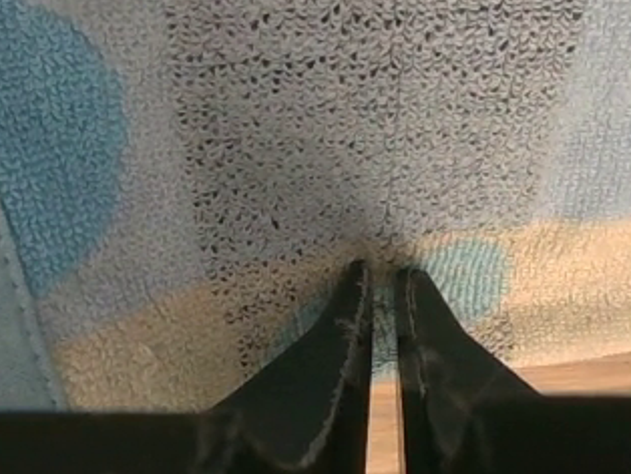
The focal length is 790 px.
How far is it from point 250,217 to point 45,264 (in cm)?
3.5

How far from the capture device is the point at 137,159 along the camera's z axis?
13.2 centimetres

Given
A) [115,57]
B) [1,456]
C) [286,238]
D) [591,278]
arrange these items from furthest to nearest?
[591,278] → [286,238] → [115,57] → [1,456]

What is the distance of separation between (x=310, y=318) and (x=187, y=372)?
0.026m

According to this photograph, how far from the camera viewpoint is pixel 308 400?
0.278ft

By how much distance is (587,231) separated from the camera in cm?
16.1

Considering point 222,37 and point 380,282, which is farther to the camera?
point 380,282

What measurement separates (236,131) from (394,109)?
27mm

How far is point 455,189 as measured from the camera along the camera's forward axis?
0.147 meters

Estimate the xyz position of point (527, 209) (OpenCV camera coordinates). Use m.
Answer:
(0.042, -0.005, 0.154)

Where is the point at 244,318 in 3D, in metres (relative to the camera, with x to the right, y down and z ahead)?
(-0.013, 0.015, 0.154)

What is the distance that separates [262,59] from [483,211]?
53mm

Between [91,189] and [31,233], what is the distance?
13 mm

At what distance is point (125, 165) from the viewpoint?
13.3 cm

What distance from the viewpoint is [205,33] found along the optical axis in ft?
0.404

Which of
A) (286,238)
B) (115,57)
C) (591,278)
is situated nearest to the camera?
(115,57)

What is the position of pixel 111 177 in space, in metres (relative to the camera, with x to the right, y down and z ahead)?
(-0.033, -0.010, 0.134)

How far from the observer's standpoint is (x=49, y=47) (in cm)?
12.0

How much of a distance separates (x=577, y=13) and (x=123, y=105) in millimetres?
79

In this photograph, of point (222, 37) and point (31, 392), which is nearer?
point (222, 37)

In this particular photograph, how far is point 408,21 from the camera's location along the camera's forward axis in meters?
0.128

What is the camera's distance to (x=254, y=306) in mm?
152
